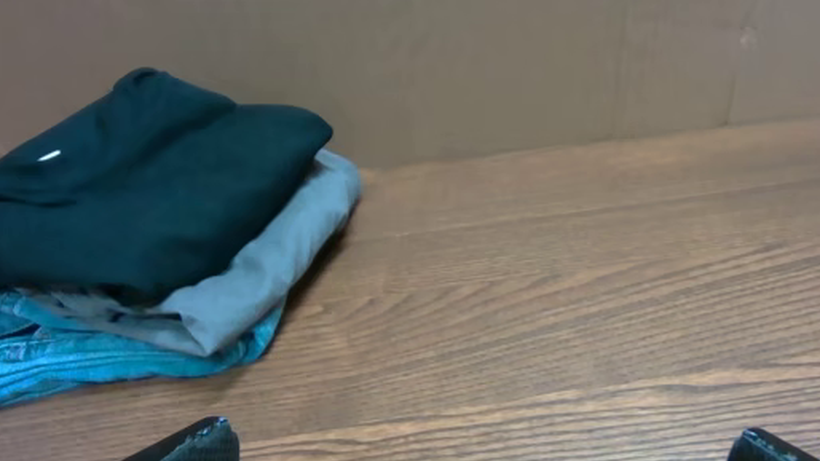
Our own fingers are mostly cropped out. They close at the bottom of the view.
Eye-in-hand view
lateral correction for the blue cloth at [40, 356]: left
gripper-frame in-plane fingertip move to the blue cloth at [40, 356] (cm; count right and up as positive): [-29, -13]
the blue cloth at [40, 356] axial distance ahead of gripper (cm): 20
